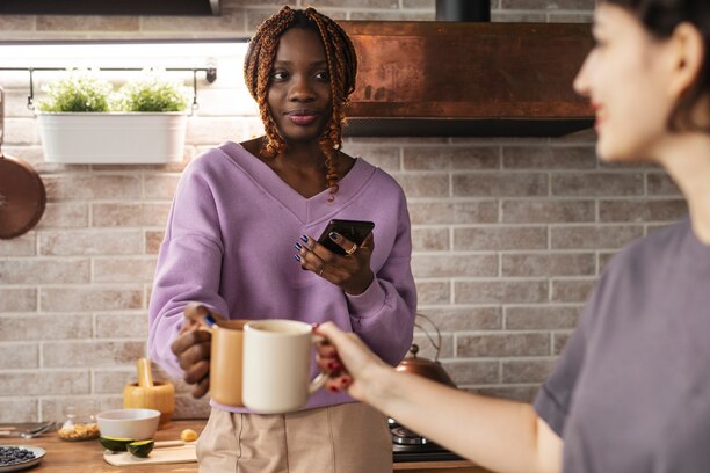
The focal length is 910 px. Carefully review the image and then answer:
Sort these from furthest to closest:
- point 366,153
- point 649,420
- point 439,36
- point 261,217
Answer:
point 366,153 > point 439,36 > point 261,217 > point 649,420

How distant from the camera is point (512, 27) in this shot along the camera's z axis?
2.32 metres

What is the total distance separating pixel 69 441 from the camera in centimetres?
248

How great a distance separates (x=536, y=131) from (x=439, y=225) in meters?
0.41

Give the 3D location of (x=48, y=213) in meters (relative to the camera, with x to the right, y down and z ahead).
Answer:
(-0.90, -0.07, 2.67)

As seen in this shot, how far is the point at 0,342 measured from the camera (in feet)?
8.77

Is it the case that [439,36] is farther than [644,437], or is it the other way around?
[439,36]

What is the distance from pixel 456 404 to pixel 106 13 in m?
1.84

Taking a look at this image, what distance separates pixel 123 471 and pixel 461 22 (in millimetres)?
1392

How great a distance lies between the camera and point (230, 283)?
1.76m

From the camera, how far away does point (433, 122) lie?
2385mm

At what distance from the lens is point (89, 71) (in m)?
2.61

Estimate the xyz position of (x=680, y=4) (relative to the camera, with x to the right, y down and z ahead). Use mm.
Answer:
(329, -235, 919)

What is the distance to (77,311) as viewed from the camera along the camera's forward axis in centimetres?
269

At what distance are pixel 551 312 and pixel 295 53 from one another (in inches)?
55.5

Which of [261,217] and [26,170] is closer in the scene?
[261,217]

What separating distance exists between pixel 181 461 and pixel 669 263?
5.19 feet

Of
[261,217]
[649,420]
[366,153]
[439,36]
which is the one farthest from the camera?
[366,153]

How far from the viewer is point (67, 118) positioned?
2538mm

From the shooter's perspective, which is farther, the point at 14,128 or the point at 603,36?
the point at 14,128

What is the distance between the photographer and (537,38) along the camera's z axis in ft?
7.60

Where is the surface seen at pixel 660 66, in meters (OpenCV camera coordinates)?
(0.32, -0.18, 0.96)

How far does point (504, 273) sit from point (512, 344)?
228 mm
